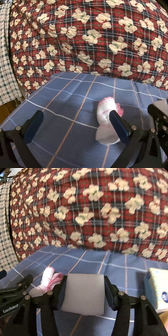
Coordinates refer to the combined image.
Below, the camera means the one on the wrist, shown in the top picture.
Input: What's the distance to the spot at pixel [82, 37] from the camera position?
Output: 29.1 cm.
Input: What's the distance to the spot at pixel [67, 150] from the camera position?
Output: 10.7 cm.
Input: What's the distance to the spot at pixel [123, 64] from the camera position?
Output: 31.0 cm.
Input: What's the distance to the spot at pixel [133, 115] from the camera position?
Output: 17.7 cm.
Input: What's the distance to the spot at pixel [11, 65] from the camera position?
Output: 44.5 cm.
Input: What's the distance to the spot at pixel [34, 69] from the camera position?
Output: 47.9 cm.
